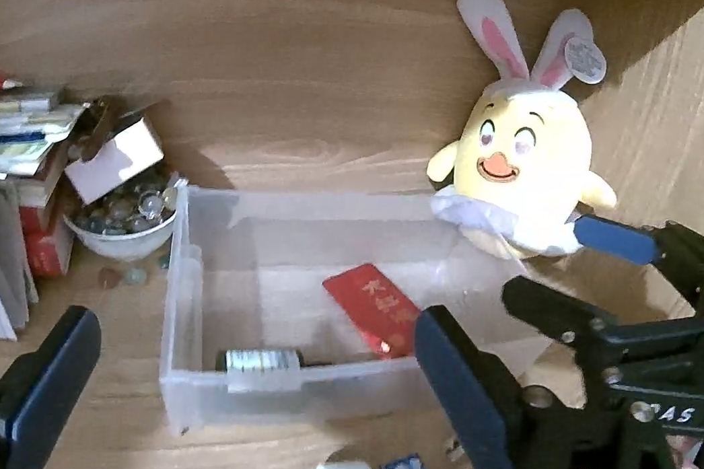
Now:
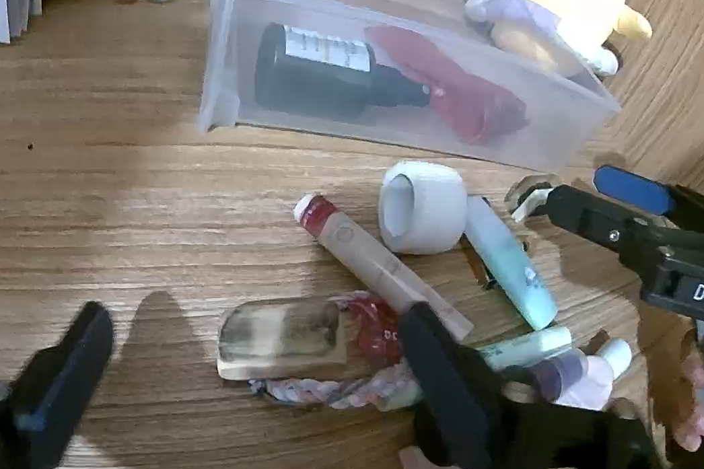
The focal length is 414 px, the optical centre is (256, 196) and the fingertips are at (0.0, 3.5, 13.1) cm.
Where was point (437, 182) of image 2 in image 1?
out of view
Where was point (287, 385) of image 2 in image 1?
out of view
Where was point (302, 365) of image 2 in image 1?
out of view
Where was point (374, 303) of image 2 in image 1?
out of view
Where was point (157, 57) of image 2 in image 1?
[137, 357]
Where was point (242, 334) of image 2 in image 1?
out of view
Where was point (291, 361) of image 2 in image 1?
out of view
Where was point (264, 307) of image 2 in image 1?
out of view
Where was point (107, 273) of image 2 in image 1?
out of view
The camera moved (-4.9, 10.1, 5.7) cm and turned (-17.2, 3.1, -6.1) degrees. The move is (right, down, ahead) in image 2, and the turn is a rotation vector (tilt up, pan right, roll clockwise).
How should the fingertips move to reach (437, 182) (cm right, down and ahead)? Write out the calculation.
Match in image 1: out of view, so can't triangulate
Depth ≈ 15.4 cm
Right of the camera ≈ 7.2 cm
Down from the camera ≈ -0.6 cm
From the fingertips = (right, down, depth) − fingertips = (7.2, -0.6, 15.4) − (0.0, 3.5, 13.1) = (7.2, -4.1, 2.3) cm
Between the fingers? no
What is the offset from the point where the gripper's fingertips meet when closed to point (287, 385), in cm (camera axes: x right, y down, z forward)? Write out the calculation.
Match in image 1: out of view, so can't triangulate
Depth ≈ 11.5 cm
Right of the camera ≈ 0.9 cm
Down from the camera ≈ 5.7 cm
From the fingertips = (right, down, depth) − fingertips = (0.9, 5.7, 11.5) − (0.0, 3.5, 13.1) = (0.9, 2.2, -1.6) cm
Between the fingers? maybe
